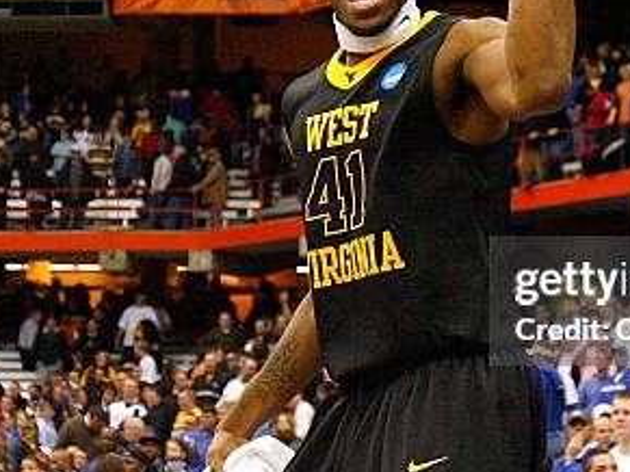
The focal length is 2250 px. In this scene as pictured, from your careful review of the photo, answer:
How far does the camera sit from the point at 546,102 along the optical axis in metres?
3.86

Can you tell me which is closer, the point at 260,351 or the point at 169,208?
the point at 260,351

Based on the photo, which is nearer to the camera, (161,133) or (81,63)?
(161,133)

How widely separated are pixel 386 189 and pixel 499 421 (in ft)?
1.57

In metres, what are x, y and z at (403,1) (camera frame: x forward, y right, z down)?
(4.34, 0.17, -0.45)

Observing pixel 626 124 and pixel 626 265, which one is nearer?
pixel 626 265

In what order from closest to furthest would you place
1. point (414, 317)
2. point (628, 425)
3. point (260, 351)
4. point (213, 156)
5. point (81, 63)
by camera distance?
point (414, 317) → point (628, 425) → point (260, 351) → point (213, 156) → point (81, 63)

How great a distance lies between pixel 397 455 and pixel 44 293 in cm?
2901

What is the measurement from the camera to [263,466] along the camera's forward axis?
456 cm

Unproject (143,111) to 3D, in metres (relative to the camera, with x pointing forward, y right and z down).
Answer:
(32.40, -2.46, -1.79)

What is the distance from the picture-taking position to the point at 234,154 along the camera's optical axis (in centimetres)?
3156

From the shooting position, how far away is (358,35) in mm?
4359

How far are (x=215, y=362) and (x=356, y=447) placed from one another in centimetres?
1668

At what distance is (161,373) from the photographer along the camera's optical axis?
2424 centimetres

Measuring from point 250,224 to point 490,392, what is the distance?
1017 inches

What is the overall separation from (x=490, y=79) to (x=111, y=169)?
27780 millimetres

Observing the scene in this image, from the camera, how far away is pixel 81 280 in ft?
112

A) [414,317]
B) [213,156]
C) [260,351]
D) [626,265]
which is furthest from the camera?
[213,156]

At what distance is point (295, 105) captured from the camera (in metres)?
4.61

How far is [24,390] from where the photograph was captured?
2686 centimetres

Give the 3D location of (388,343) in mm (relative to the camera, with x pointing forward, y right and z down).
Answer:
(4227, 138, 201)

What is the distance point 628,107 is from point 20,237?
10.3m

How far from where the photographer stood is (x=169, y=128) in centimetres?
3160
